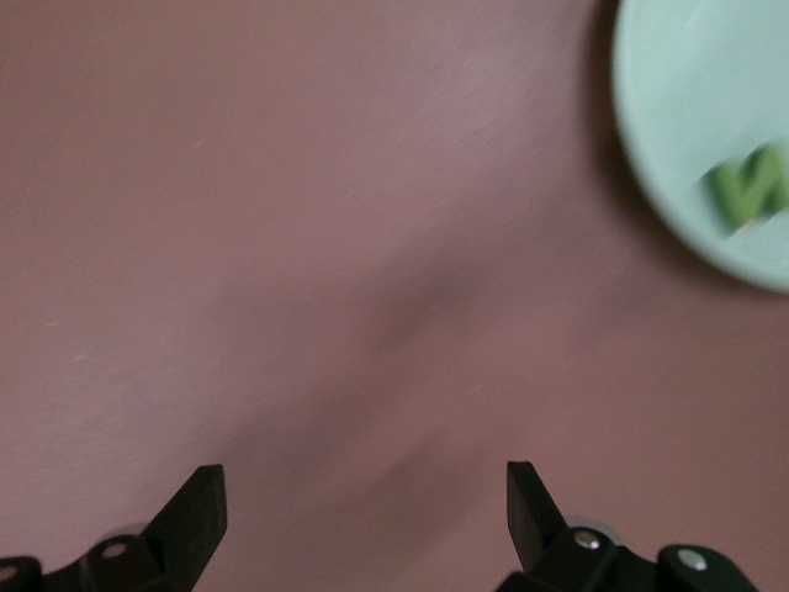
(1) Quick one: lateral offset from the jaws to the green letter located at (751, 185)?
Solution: I need to move sideways to line up with the green letter located at (751, 185), and the move is 16.9 centimetres to the right.
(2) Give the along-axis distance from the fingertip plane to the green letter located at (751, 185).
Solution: Ignoring sideways offset, the green letter located at (751, 185) is ahead of the fingertips along the approach axis by 5.8 centimetres.
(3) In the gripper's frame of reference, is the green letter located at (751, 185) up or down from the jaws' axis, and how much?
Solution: The TCP, moving up or down in the gripper frame to center on the green letter located at (751, 185), needs to go 10.4 centimetres up.
